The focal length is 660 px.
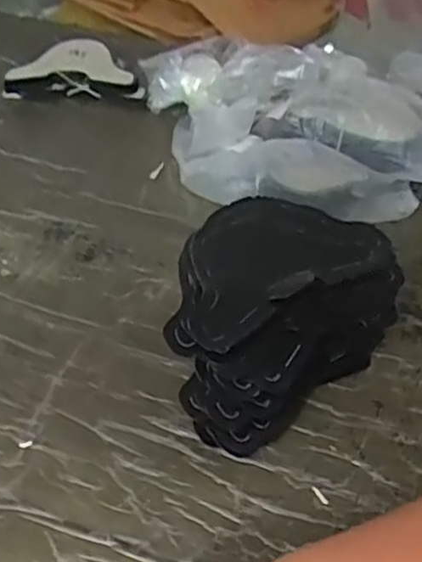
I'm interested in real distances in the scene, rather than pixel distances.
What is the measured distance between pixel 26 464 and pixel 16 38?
0.553 meters

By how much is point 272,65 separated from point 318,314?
28.1 centimetres

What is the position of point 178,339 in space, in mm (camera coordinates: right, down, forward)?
(-20, 36, 401)

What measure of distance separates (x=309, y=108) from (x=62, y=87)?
0.271 metres

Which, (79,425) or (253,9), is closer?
(79,425)

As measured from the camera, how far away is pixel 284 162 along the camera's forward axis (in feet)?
1.940

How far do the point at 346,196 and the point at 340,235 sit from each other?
0.506 ft

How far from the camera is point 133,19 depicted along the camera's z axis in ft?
2.725

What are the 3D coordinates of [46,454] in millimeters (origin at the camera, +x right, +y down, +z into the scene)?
(-111, 117, 426)

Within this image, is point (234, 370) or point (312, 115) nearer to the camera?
point (234, 370)

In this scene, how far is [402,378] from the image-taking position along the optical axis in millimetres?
482

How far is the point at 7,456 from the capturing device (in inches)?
16.73

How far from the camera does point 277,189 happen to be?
58.3 cm

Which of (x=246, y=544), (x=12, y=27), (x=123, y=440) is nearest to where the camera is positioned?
(x=246, y=544)

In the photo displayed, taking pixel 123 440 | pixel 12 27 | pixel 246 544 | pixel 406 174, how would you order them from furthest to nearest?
pixel 12 27
pixel 406 174
pixel 123 440
pixel 246 544

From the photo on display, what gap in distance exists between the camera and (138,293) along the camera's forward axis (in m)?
0.534

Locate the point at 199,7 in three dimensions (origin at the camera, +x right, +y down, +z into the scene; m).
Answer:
(-0.017, -0.317, 0.825)

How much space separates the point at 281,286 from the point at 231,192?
0.196m

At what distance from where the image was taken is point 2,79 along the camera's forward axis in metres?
0.716

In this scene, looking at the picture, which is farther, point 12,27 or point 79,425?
point 12,27

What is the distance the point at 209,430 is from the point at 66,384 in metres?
0.111

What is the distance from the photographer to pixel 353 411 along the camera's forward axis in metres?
0.461

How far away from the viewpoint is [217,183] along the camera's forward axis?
0.596m
